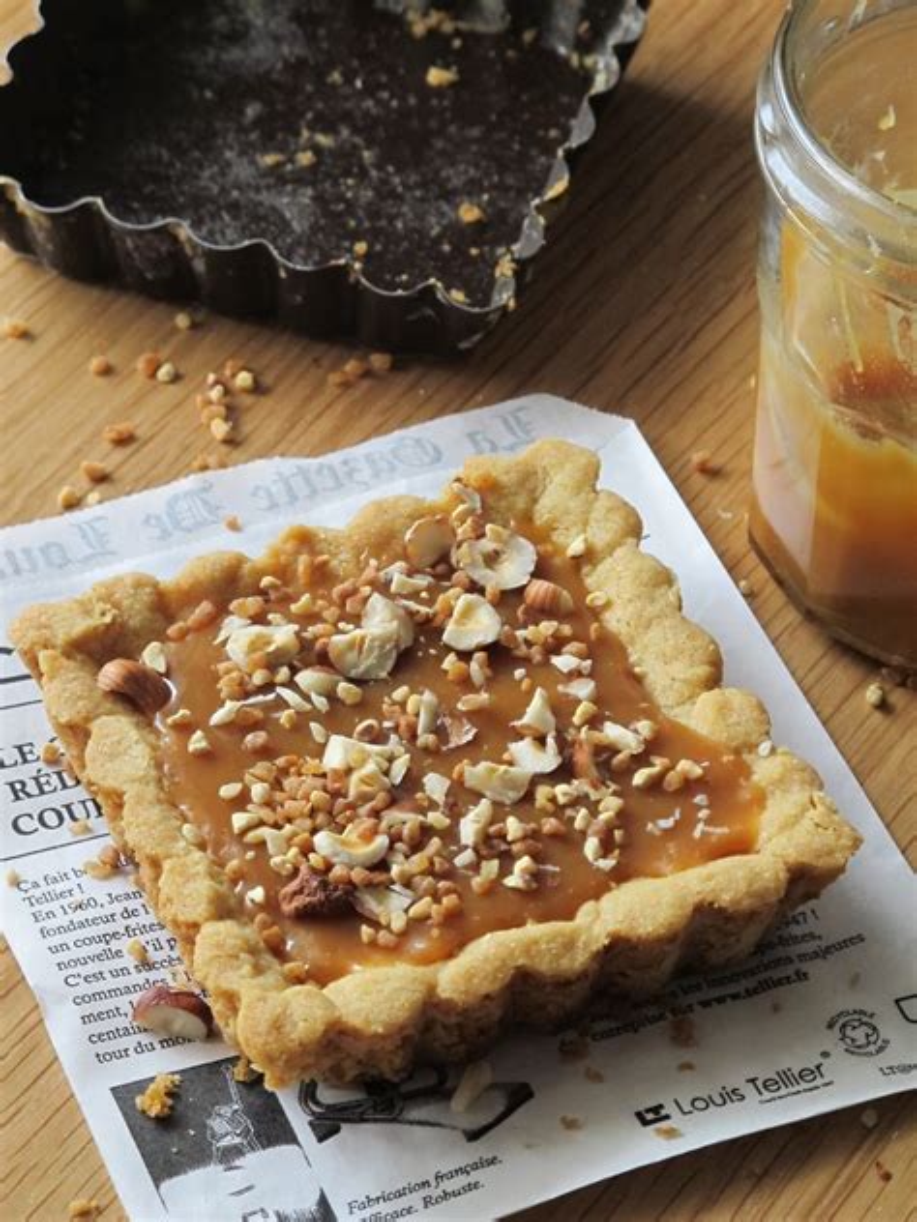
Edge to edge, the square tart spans four inches.
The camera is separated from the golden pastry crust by nineteen inches.
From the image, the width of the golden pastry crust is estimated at four inches.
